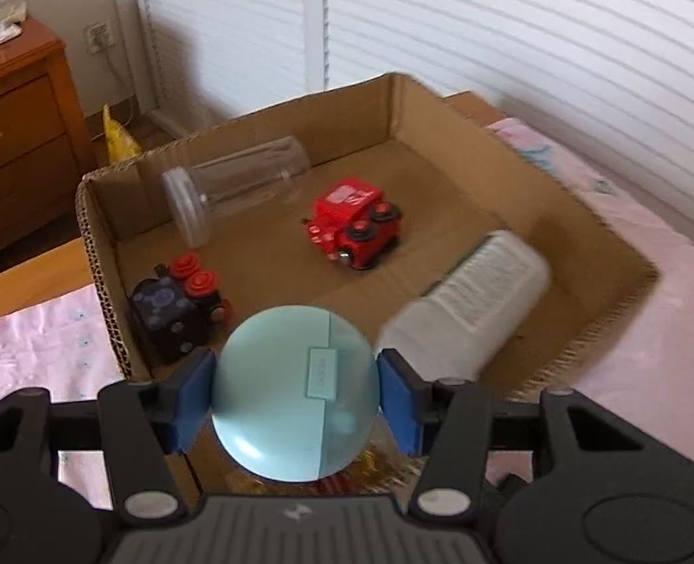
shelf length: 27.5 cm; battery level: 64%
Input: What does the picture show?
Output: A gripper holds a round pale blue case over a cardboard box containing a red toy vehicle, a black and red toy, a clear plastic container and a whitish bottle.
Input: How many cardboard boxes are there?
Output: Just one
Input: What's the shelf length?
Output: 27.5 cm
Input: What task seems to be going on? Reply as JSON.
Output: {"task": "picking up or placing a round pale blue case", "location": "cardboard box"}
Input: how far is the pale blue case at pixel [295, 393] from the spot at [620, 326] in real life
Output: That's roughly 174 millimetres.
